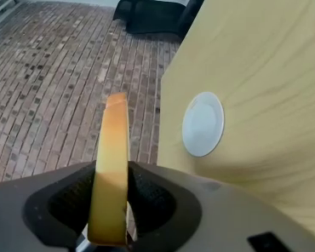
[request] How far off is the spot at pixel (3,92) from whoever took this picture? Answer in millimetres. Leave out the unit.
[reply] 430
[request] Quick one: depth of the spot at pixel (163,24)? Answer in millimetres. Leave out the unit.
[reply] 893
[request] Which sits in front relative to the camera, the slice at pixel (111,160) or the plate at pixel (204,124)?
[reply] slice
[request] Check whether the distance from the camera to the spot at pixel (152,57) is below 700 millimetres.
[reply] no
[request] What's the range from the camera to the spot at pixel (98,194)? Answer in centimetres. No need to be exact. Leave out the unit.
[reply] 8
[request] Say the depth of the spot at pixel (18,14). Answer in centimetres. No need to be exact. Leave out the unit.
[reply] 52
